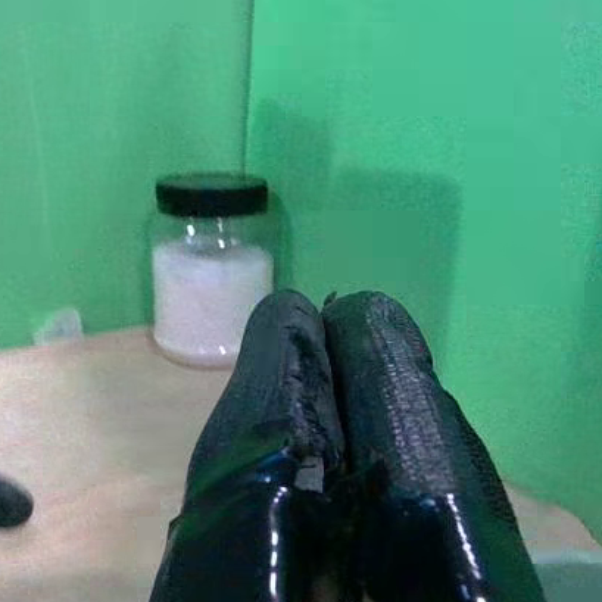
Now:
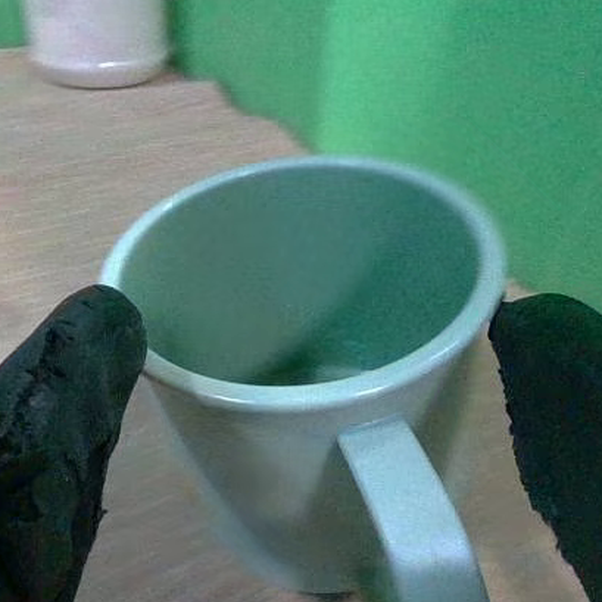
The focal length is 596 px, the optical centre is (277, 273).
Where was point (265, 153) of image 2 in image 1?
hidden
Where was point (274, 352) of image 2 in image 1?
out of view
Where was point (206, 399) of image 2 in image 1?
out of view
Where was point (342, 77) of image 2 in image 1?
[454, 376]
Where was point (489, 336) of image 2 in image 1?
on the gripper
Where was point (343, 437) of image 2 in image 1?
out of view
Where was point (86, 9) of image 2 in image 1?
[210, 304]
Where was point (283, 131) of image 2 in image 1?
hidden
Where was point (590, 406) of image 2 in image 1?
on the gripper
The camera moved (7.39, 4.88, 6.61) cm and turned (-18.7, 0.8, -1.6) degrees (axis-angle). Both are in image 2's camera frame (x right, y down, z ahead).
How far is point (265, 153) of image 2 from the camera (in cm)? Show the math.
Same point in image 1: hidden, so can't triangulate
Depth by eye ~ 36.1 cm
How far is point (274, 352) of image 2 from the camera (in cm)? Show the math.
Same point in image 1: out of view, so can't triangulate
Depth by eye ~ 18.0 cm
